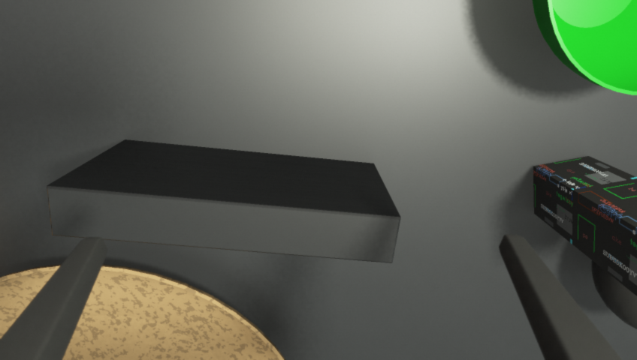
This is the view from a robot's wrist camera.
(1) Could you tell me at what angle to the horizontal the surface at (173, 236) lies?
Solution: 0 deg
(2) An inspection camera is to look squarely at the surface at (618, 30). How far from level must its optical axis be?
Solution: 44 deg
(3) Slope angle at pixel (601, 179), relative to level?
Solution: 90 deg
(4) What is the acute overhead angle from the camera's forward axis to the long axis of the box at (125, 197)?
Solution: 80 deg
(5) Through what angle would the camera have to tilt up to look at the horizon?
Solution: 71 deg
